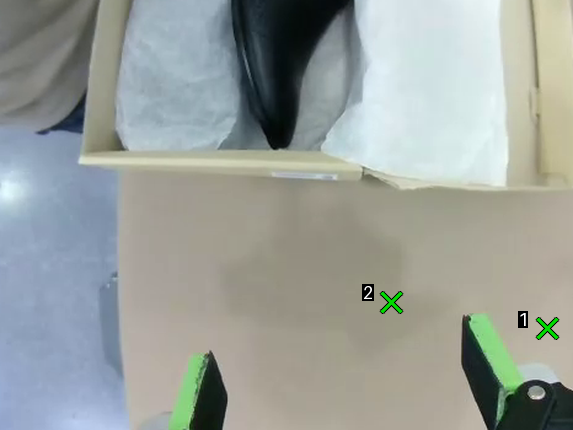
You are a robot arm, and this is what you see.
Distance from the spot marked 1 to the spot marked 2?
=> approx. 16.9 centimetres
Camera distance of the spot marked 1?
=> approx. 38.7 centimetres
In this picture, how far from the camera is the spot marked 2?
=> approx. 40.5 centimetres
